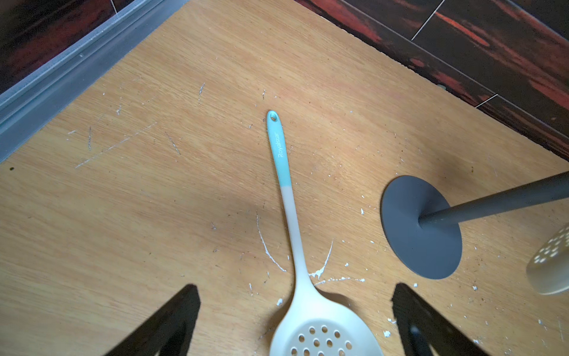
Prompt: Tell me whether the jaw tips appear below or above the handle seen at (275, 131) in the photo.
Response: Below

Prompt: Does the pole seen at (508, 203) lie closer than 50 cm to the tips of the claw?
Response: Yes

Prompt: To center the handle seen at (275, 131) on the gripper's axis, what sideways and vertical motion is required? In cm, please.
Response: 2.1 cm left and 2.3 cm up

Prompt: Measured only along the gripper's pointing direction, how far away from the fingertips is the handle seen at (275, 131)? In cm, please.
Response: Roughly 20.0 cm

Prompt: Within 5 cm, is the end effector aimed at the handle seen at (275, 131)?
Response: Yes

